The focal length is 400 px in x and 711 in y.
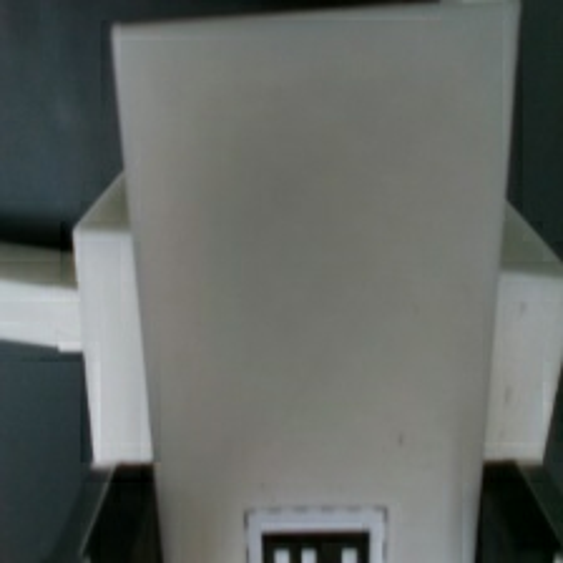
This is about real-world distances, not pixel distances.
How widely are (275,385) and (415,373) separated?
25 mm

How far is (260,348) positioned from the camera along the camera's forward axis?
68mm

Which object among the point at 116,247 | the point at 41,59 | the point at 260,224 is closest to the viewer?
the point at 260,224

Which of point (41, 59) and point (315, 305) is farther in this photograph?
point (41, 59)

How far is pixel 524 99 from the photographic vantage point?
0.214 meters

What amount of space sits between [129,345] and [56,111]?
161 mm

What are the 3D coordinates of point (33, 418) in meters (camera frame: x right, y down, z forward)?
(-0.168, 0.053, 0.265)

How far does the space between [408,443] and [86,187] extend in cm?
21.8

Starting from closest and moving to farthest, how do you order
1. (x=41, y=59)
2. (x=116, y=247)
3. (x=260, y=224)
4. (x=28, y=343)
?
(x=260, y=224) → (x=116, y=247) → (x=41, y=59) → (x=28, y=343)

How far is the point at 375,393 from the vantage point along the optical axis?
0.070m

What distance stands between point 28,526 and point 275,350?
0.299 meters

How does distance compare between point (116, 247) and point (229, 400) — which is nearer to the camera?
point (229, 400)

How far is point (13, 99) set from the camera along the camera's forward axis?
0.224m

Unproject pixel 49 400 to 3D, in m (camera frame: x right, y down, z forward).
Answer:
(-0.155, 0.046, 0.262)

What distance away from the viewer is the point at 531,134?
8.58 inches

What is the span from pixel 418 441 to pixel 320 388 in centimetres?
1.9

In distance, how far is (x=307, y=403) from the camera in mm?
70

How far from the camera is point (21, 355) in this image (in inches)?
10.04

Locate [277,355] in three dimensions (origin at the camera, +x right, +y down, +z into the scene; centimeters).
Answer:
(-0.1, 0.8, 6.9)

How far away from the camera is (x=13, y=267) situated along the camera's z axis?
0.767 ft

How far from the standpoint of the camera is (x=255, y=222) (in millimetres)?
65

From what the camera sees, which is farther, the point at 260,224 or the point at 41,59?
the point at 41,59
